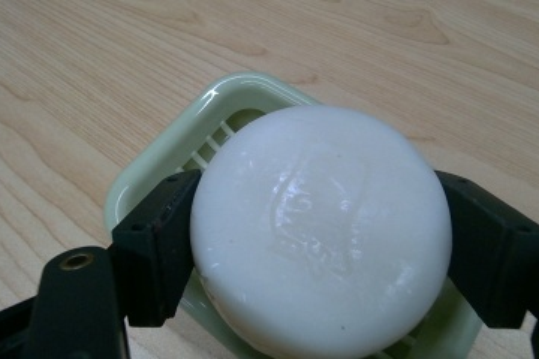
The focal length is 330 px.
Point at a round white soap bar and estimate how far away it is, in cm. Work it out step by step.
Position in the image: (322, 226)
Edge pixels: (192, 231), (449, 231)
Span in the image = 449 - 192 = 257 px
Actual span ≈ 6.1 cm
Distance from the camera = focal length × actual span / span in the image = 330 × 6.1 / 257 = 7.8 cm
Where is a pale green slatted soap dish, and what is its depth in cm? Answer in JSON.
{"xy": [244, 94], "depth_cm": 13.2}
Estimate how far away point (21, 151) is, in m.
0.16
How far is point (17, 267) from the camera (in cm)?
13.5
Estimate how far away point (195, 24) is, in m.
0.19
